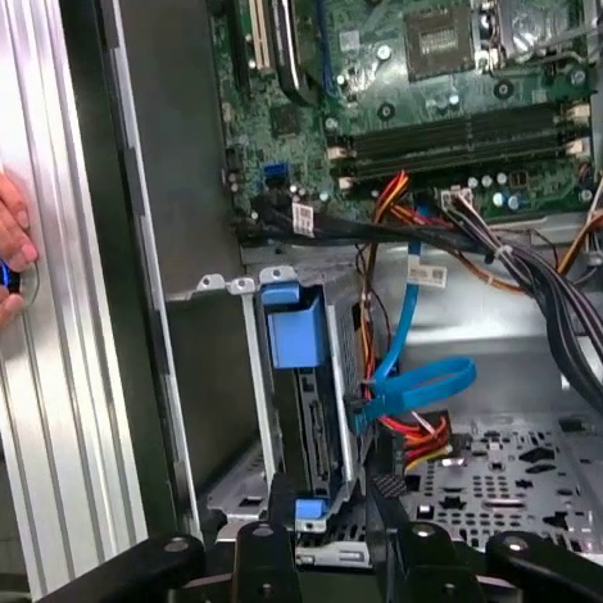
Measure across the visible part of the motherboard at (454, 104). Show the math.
Actual size ≈ 24.1 cm
Edges: (221, 104), (589, 104)
Size in pixels = 589 − 221 = 368 px
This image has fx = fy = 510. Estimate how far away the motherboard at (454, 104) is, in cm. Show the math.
Distance from the camera = focal length × actual size ÷ size in pixels = 510 × 24.1 ÷ 368 = 33.4 cm
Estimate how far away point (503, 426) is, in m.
0.363
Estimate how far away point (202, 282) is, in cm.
24.5
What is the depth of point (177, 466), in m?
0.251
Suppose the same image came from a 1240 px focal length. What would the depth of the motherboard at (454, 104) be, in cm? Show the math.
Distance from the camera = focal length × actual size ÷ size in pixels = 1240 × 24.1 ÷ 368 = 81.2 cm
